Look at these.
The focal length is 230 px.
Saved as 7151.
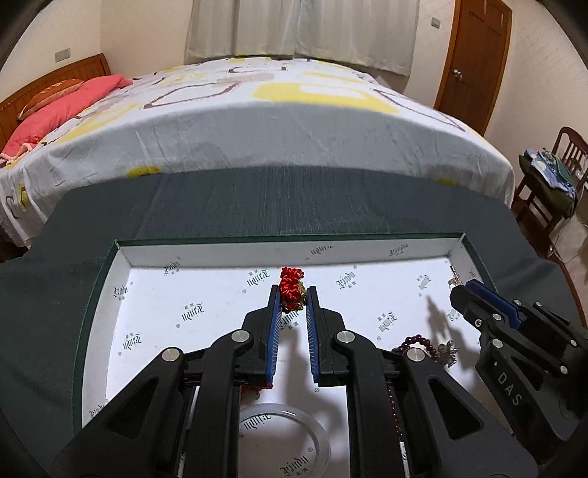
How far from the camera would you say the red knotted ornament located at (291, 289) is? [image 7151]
Roughly 11.5 cm.

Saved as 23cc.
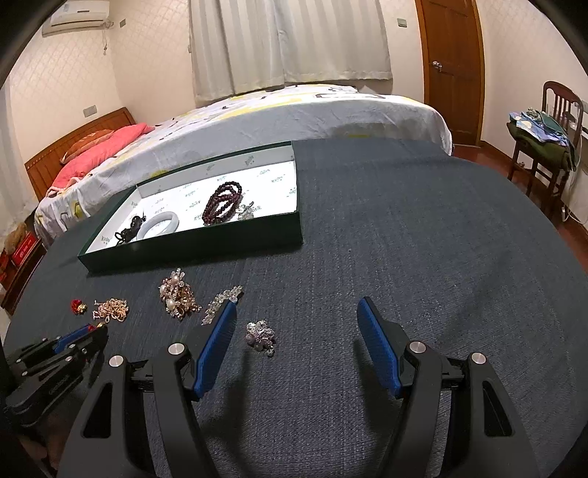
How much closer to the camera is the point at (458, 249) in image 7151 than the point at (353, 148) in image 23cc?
20.4 cm.

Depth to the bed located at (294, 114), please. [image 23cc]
Roughly 47.9 cm.

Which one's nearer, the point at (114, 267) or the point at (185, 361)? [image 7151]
The point at (185, 361).

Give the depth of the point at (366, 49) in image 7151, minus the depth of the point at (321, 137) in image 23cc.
60.8 cm.

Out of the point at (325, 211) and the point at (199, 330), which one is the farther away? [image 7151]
The point at (325, 211).

